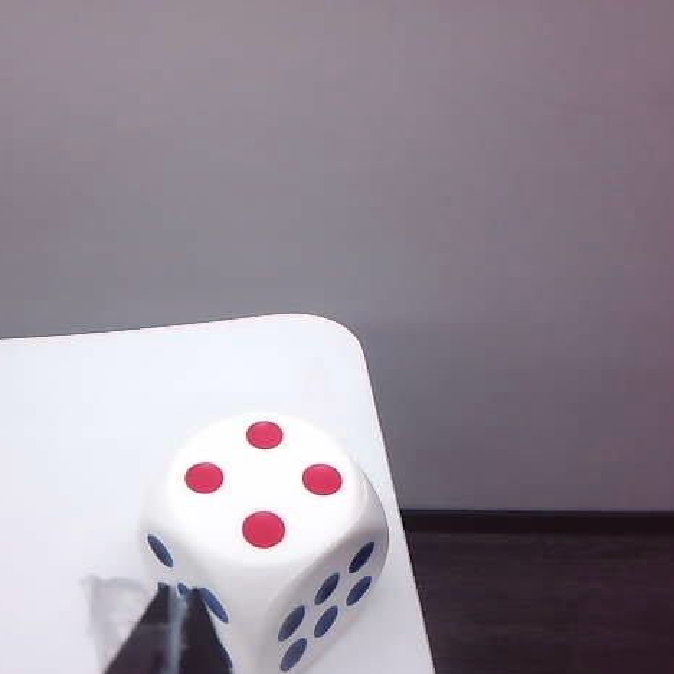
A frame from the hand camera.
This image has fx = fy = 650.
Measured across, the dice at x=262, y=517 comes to 80 millimetres.
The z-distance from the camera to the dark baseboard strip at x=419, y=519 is 1101 millimetres.
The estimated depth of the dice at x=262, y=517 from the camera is 248 millimetres.
